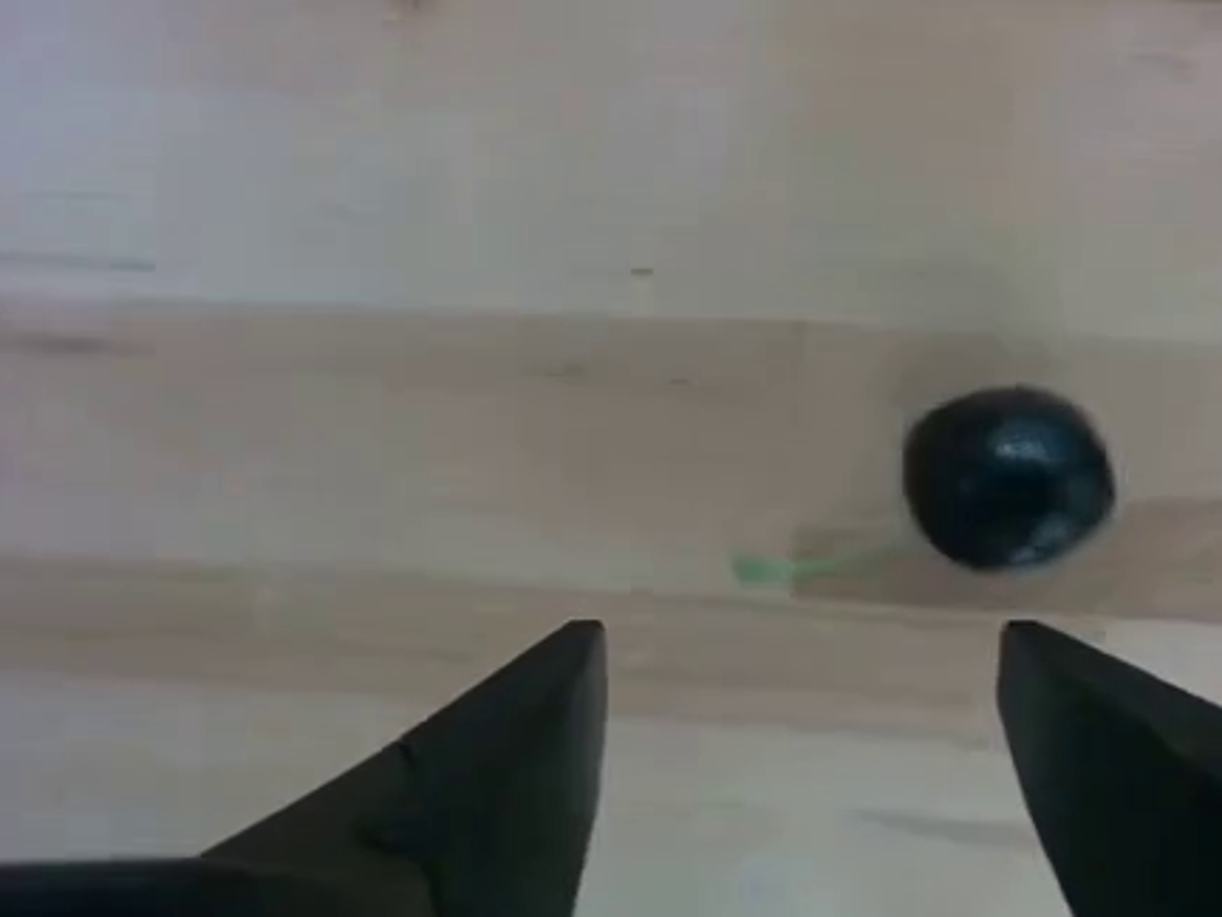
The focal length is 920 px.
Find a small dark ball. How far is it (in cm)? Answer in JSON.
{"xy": [1005, 462], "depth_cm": 11.6}
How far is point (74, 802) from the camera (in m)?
0.176
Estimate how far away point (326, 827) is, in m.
0.060
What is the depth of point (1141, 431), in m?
0.124
